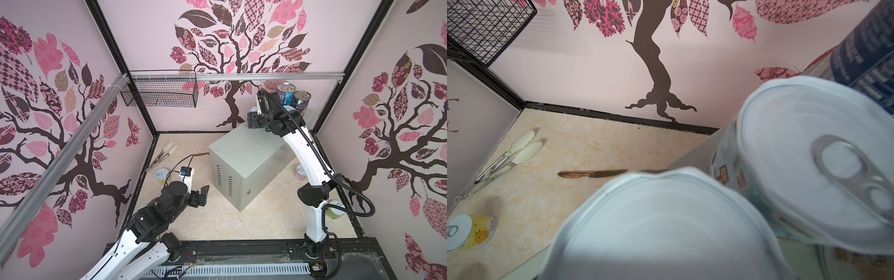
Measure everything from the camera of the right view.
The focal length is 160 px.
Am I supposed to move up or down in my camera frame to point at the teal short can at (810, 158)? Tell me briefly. It has to go up to point at the teal short can at (810, 158).
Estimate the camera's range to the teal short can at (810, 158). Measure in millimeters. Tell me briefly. Around 68 mm.
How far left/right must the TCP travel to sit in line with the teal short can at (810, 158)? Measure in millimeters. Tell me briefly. Close to 64 mm to the right.
